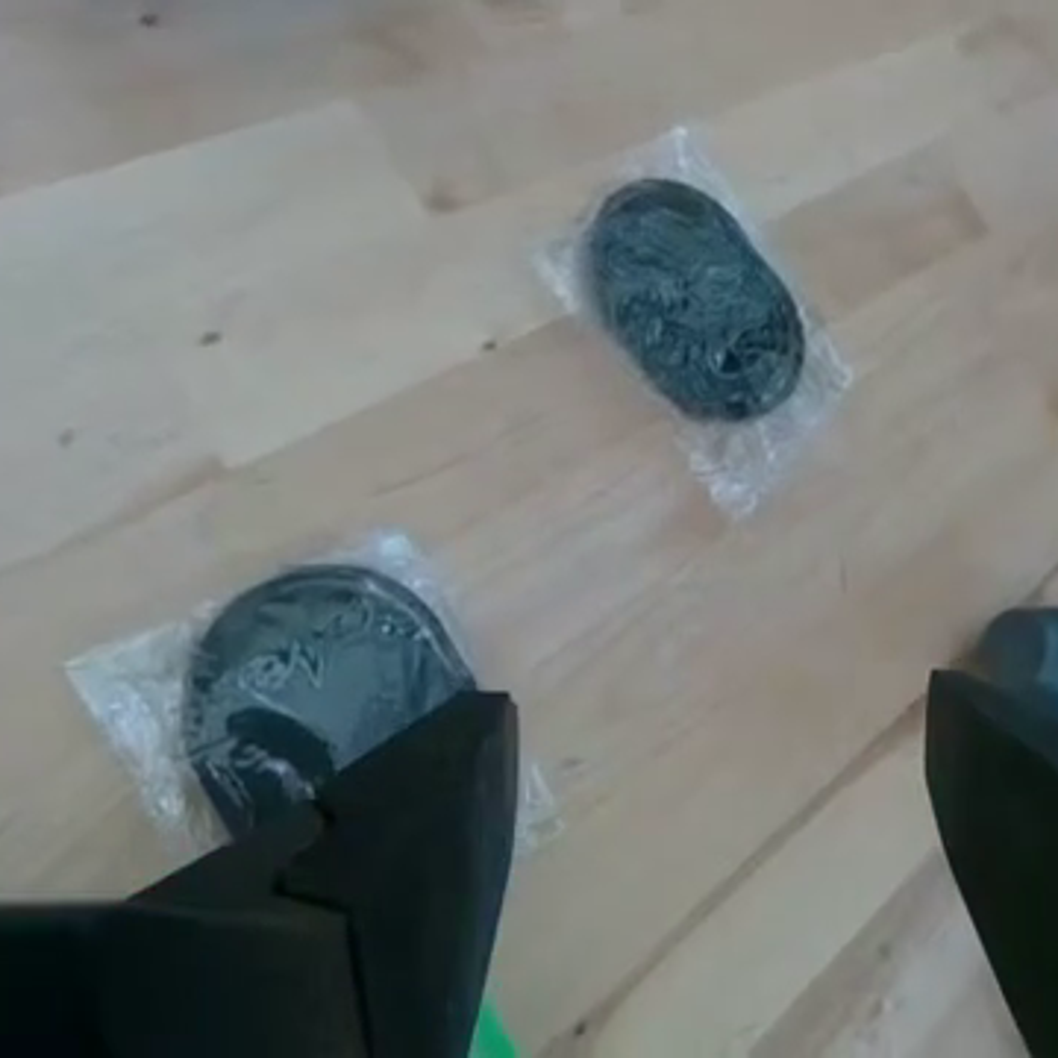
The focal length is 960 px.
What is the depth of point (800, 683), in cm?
33.9
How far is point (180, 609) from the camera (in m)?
0.254
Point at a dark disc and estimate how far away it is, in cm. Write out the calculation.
Location: (695, 304)
Endpoints: (609, 197), (774, 403)
Apparent span = √((774 - 609)² + (403 - 197)²) = 264 px
True span ≈ 9.6 cm
Distance = focal length × true span / apparent span = 960 × 9.6 / 264 = 34.9 cm
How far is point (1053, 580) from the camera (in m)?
0.410
